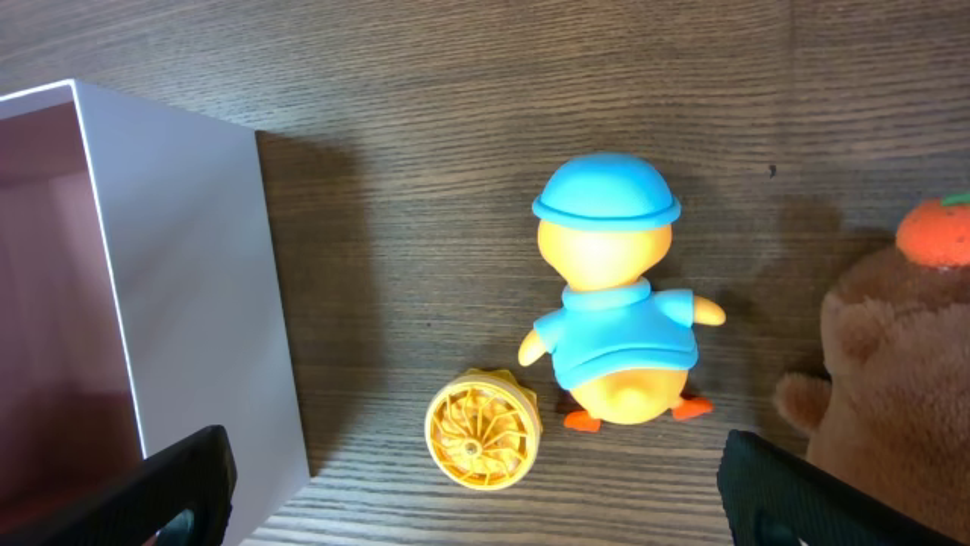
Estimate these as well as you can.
**Question:** If this photo were flipped horizontally, would the brown plush bear appear on the left or right side of the gripper?
1) right
2) left
**Answer:** 2

**Question:** Someone who gets it right says the brown plush bear is on which side of the gripper in the camera view, left or right?
1) left
2) right
**Answer:** 2

**Question:** Scanning the photo from top to bottom, which of the blue cap located at (x=608, y=194) or the yellow wheel would you reach last?
1) the yellow wheel
2) the blue cap
**Answer:** 1

